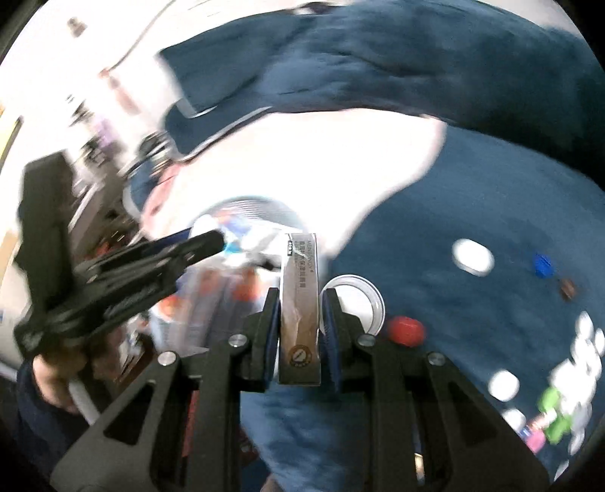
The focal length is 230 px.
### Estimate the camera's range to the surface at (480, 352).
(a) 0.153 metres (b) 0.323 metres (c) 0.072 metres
a

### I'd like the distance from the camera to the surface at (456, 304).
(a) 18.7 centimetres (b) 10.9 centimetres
a

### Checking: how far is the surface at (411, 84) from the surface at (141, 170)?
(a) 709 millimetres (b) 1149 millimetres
a

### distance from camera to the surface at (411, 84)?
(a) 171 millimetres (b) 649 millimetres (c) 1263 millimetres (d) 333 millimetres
d

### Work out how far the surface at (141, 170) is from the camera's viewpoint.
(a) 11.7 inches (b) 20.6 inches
b

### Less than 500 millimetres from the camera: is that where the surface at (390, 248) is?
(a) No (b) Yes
b

